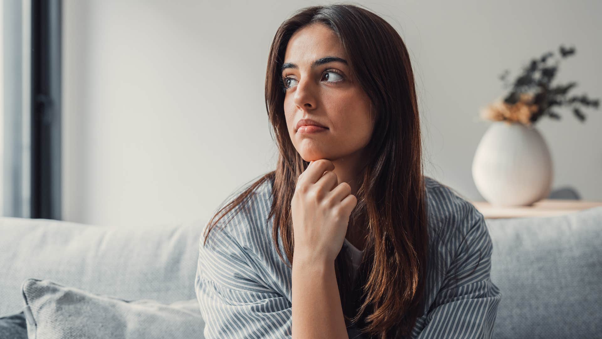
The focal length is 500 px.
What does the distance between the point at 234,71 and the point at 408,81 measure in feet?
5.72

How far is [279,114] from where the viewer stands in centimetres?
97

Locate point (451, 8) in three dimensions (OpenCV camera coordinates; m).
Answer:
(0.73, -0.78, 2.46)

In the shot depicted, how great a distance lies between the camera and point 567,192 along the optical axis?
2.40 meters

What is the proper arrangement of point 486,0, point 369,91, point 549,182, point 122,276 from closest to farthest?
point 369,91, point 122,276, point 549,182, point 486,0

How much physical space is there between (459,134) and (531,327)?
58.5 inches

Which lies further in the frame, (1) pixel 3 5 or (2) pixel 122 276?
(1) pixel 3 5

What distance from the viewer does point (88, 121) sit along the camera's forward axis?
255 centimetres

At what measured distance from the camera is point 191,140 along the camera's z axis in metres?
2.56

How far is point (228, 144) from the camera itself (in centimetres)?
255

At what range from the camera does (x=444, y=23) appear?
8.08 ft

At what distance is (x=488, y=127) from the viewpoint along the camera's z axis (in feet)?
8.20

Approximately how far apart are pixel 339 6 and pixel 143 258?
0.71 m

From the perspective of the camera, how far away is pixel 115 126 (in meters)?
2.56

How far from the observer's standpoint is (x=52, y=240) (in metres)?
1.17

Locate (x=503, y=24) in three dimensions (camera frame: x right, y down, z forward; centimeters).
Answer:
(99, -71, 247)

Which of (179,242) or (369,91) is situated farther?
(179,242)

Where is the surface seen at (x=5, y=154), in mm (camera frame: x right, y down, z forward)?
(-1290, -64, 2203)

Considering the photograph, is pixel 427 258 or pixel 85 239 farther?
pixel 85 239

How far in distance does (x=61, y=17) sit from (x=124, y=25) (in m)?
0.29

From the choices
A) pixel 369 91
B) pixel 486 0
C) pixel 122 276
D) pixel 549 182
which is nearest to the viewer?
pixel 369 91

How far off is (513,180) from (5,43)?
218cm

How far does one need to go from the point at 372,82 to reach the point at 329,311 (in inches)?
15.1
